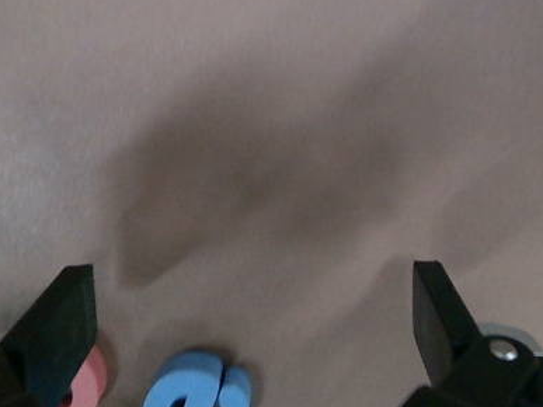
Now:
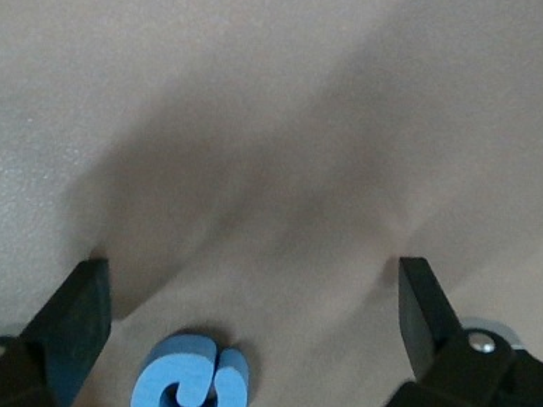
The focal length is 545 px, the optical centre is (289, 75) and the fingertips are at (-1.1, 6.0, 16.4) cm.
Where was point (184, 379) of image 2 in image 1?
[191, 394]
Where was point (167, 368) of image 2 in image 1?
[176, 384]
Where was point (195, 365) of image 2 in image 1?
[202, 381]
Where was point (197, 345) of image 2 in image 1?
[204, 363]
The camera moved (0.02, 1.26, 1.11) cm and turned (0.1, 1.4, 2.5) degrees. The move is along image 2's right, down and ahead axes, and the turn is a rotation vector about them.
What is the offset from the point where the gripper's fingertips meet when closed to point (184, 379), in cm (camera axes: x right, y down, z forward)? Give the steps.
Same point in image 1: (191, 394)
Lens distortion: small
Corrected for the turn = (191, 394) rotated by (-0.1, -1.4, -2.5) degrees = (191, 401)
Disparity in y = 401 - 379 = 22 px
Pixels from centre = 401 - 75 = 326 px
Depth = (focal length * move down - pixels from centre * move ahead) / disparity = (545 * 1.26 - 326 * 1.11) / 22 = (686.7 - 361.86) / 22 = 324.84 / 22 = 14.8 cm
Right of the camera: about -2.9 cm
Down from the camera: about 8.4 cm
Offset = (right, down, depth) - fingertips = (-2.9, 8.4, 14.8) - (-1.1, 6.0, 16.4) = (-1.8, 2.4, -1.6) cm
Would the fingertips close on that exact spot? no
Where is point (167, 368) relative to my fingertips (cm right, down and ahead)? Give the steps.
Same point in image 1: (176, 384)
Lens distortion: small
Corrected for the turn = (176, 384) rotated by (-0.1, -1.4, -2.5) degrees = (176, 392)
Disparity in y = 392 - 368 = 24 px
Pixels from centre = 392 - 75 = 317 px
Depth = (focal length * move down - pixels from centre * move ahead) / disparity = (545 * 1.26 - 317 * 1.11) / 24 = (686.7 - 351.87) / 24 = 334.83 / 24 = 14.0 cm
Right of the camera = (x - centre x) * depth / focal length = (167 - 289) * 14.0 / 545 = -3.1 cm
Down from the camera = (y - centre y) * depth / focal length = (368 - 75) * 14.0 / 545 = 7.5 cm
Offset = (right, down, depth) - fingertips = (-3.1, 7.5, 14.0) - (-1.1, 6.0, 16.4) = (-2.0, 1.5, -2.4) cm
Would the fingertips close on that exact spot? maybe
